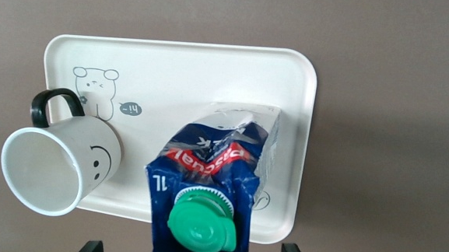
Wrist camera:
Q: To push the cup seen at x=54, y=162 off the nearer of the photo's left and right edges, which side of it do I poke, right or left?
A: right
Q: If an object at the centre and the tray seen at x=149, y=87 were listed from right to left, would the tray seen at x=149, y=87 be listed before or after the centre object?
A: after
